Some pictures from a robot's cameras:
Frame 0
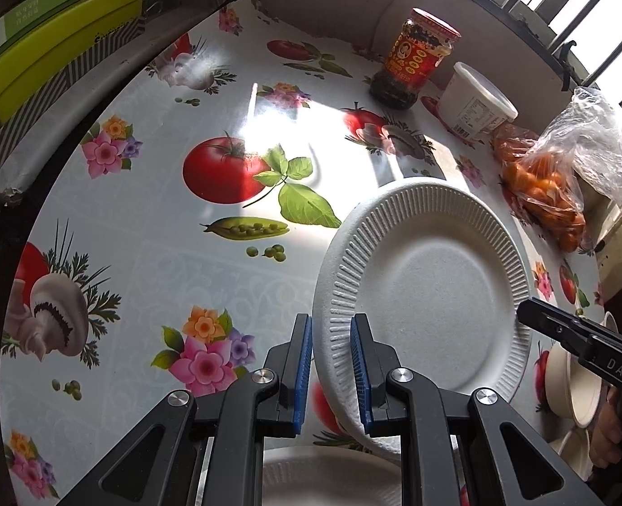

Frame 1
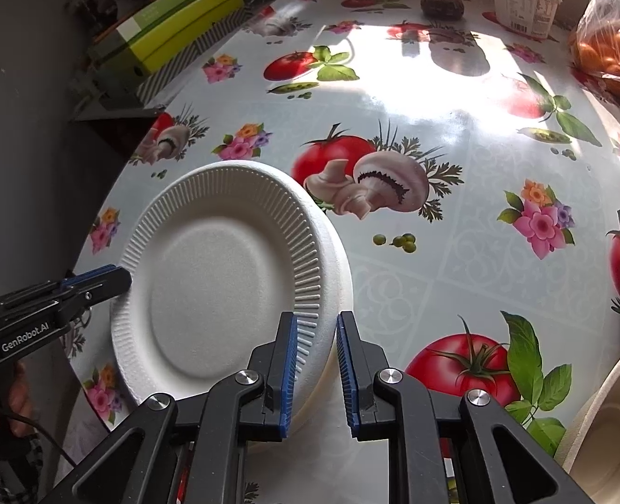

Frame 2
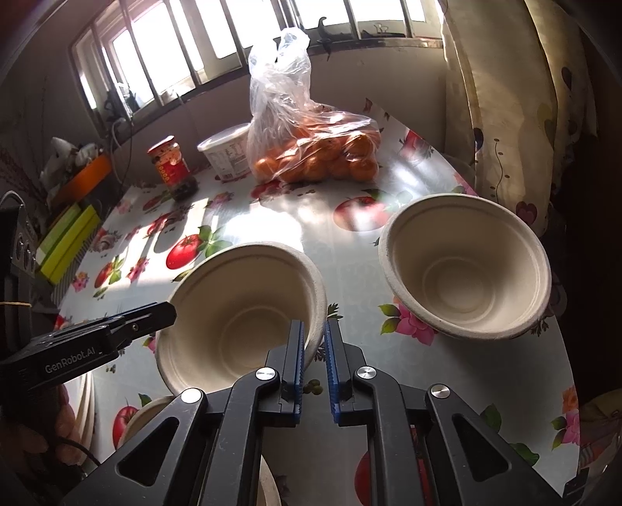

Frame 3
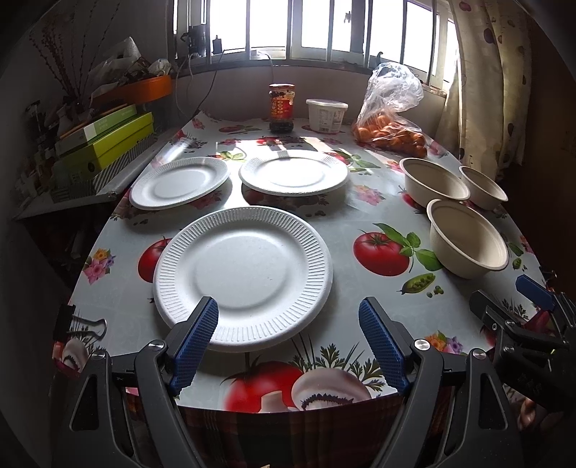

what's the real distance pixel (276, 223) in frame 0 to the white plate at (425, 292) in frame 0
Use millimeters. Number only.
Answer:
108
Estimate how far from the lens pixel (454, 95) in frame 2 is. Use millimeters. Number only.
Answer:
378
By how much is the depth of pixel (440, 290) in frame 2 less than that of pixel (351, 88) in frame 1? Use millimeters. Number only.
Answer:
65
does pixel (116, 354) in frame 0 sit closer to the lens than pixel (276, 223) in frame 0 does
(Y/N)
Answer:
Y
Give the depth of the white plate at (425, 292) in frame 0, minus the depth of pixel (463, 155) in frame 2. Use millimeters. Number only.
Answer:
-318
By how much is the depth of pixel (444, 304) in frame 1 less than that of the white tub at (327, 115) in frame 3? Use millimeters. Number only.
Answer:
373
